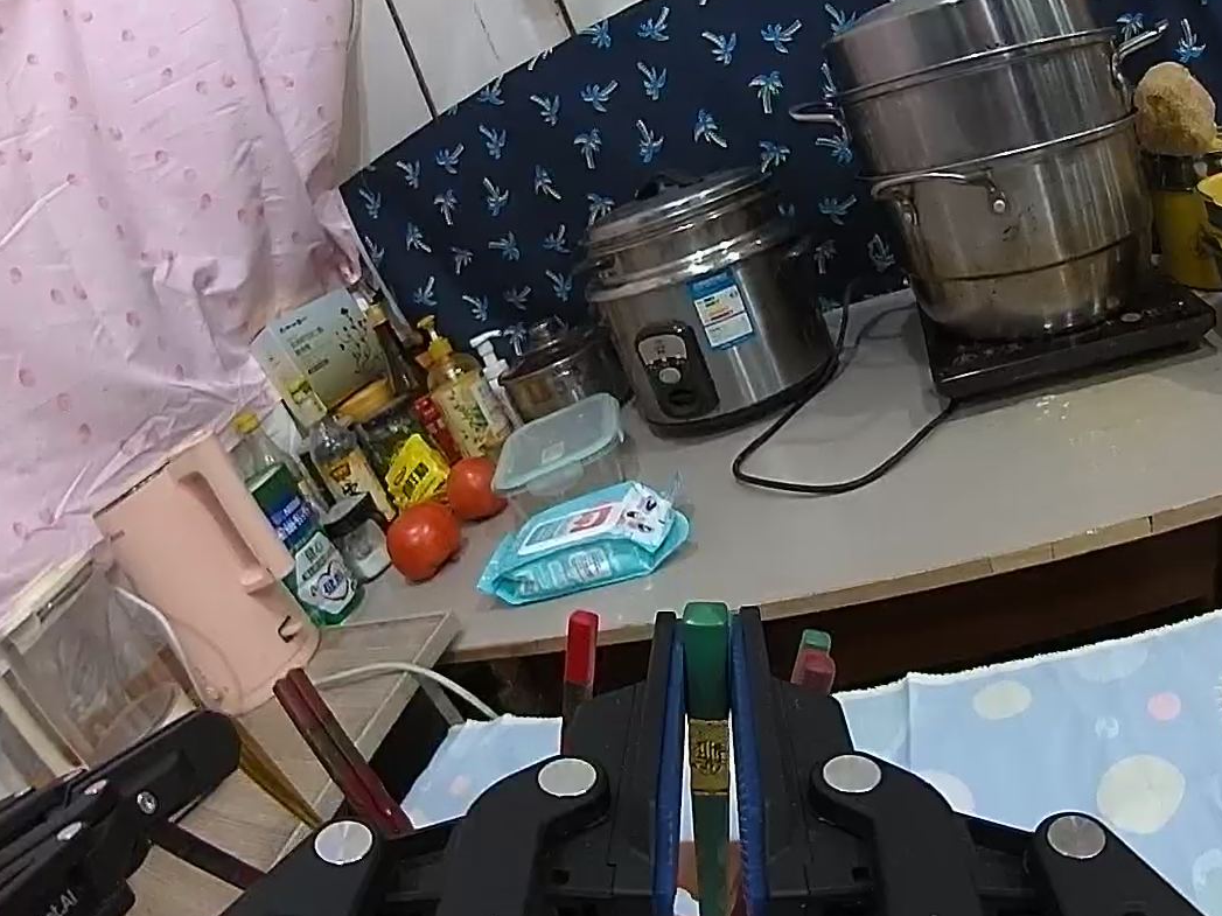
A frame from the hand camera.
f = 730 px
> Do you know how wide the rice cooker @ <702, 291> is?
23.4 cm
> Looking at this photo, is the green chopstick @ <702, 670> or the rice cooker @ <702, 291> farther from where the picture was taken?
The rice cooker, I'd say.
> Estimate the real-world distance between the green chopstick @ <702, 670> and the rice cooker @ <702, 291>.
About 65.5 cm apart.
